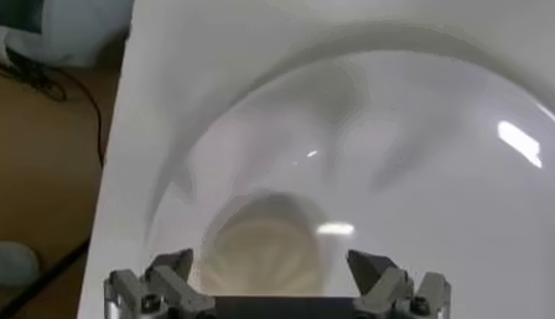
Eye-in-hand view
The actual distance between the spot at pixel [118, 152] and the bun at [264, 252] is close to 12.6 cm.
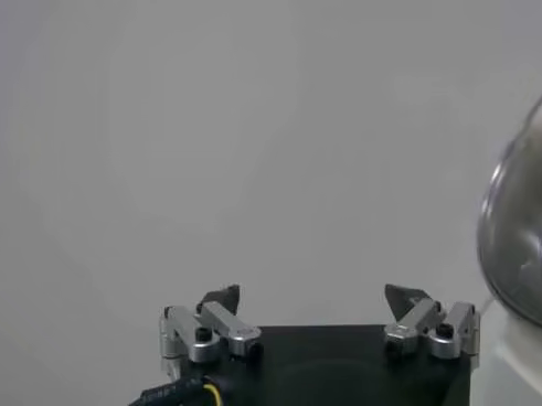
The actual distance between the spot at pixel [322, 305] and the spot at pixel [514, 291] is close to 38.9 cm.
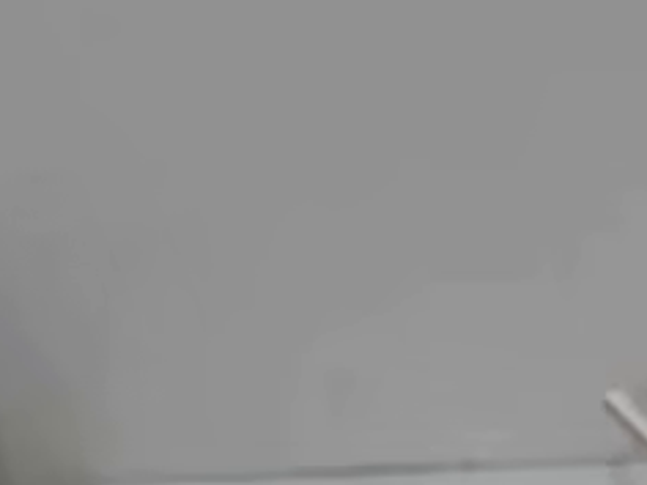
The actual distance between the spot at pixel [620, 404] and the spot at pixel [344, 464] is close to 40.8 cm.
